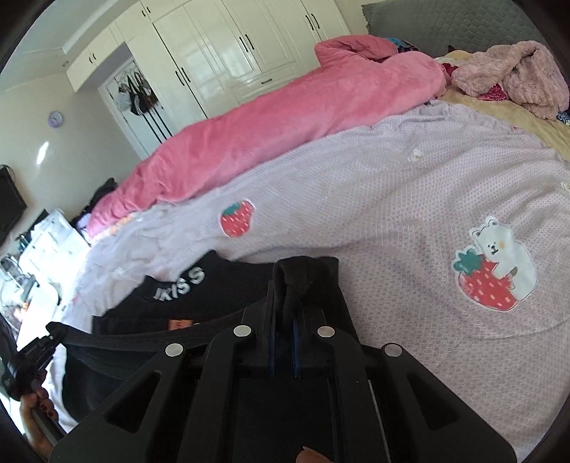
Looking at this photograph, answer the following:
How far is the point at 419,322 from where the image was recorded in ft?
0.42

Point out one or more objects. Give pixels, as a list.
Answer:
- fluffy pink garment (516, 74)

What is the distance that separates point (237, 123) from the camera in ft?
1.25

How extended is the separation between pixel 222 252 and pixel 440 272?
0.813ft

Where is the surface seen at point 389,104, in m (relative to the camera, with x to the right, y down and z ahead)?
(0.214, -0.259, 0.343)

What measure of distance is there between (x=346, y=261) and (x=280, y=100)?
33.5 cm

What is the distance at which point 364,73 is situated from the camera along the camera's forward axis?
13.96 inches

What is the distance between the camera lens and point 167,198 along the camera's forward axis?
48.5 centimetres

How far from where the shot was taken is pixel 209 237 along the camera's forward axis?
1.038 feet

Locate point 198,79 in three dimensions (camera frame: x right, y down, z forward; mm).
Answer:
(-956, -1736, 1870)

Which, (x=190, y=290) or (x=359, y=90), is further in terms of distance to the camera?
(x=359, y=90)

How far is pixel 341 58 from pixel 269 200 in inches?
35.02

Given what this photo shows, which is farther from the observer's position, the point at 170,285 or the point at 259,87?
the point at 259,87

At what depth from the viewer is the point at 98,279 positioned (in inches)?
15.68

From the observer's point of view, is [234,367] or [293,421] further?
[293,421]

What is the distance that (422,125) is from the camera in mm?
300

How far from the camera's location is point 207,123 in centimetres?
44.5

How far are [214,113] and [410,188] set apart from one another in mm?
2568
